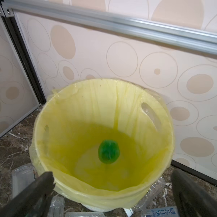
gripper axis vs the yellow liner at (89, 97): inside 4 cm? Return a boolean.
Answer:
False
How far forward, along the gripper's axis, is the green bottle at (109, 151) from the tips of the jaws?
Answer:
Approx. 25.2 cm.
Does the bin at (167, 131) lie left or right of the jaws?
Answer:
Right, as far as I can tell.
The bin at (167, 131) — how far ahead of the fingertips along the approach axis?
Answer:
13.5 cm in the pointing direction.
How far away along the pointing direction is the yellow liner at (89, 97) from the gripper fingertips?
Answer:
Estimated 27.0 cm.
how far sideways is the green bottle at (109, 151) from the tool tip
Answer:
Approximately 0.7 cm to the left.
